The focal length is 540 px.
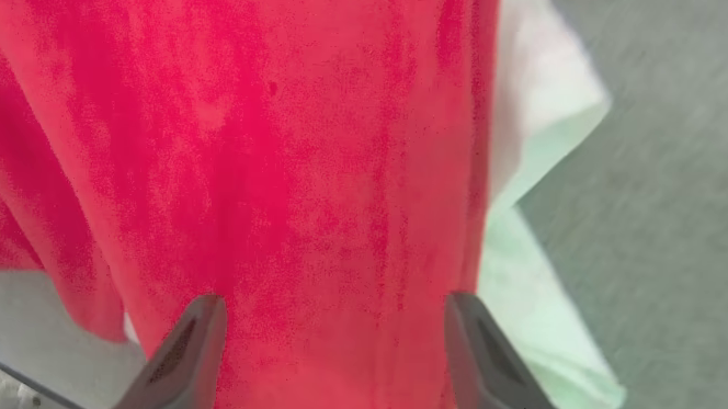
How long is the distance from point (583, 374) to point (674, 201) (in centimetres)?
5.2

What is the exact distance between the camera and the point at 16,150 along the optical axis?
0.517 ft

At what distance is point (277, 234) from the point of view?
0.143m

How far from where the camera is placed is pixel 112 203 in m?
0.147

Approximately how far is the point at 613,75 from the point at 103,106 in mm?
134

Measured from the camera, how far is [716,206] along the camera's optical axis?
14.5 centimetres

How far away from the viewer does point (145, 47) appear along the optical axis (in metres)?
0.138

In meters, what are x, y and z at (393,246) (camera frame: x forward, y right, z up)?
(0.137, 0.007, -0.010)

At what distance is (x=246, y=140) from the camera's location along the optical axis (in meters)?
0.139

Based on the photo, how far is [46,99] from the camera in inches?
5.59

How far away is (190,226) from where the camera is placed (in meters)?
0.147

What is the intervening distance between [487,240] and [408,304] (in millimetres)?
26

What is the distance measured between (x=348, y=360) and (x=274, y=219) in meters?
0.045

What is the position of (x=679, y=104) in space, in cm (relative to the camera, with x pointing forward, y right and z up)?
(14.2, 7.9, 2.5)

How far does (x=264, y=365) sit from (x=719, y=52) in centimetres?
14.4

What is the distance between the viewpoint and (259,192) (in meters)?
0.141

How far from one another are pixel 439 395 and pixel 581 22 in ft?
0.339

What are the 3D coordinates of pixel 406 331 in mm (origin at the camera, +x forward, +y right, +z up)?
(144, 11, -34)
